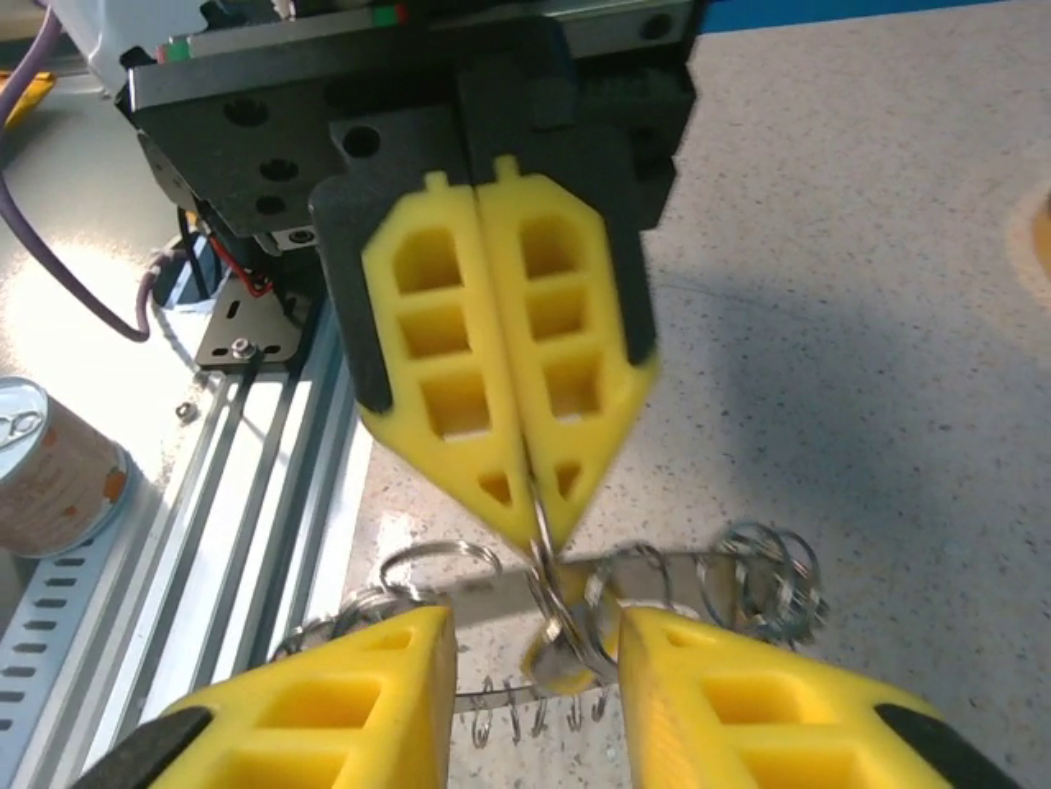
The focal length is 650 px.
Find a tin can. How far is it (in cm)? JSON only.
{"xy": [63, 472], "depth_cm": 31.5}
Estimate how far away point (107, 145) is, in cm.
57.4
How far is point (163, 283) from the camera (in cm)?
45.4
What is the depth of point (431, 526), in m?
0.322
